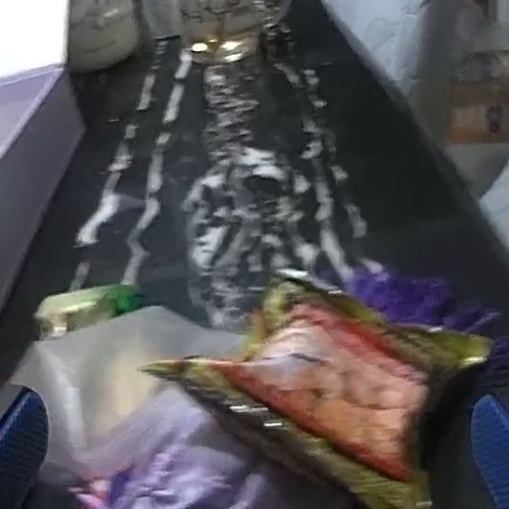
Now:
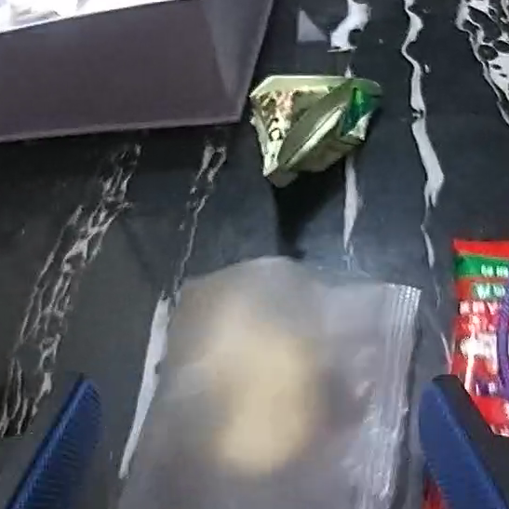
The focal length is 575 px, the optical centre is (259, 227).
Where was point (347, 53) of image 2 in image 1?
[88, 247]
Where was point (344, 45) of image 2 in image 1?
[88, 239]
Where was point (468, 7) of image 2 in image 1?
[201, 186]
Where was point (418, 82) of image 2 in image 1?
[133, 270]
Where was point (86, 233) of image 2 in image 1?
out of view
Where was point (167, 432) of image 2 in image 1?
out of view
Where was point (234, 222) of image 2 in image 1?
out of view
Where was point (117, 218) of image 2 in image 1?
out of view
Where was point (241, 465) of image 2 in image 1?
out of view
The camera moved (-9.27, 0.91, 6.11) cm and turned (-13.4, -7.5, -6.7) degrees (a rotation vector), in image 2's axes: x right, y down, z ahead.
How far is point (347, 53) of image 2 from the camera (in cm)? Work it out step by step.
In image 1: (88, 247)
Lens distortion: too large to triangulate
Depth by eye: about 25.7 cm
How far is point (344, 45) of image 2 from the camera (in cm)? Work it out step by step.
In image 1: (88, 239)
Lens distortion: too large to triangulate
Depth by eye: about 26.3 cm
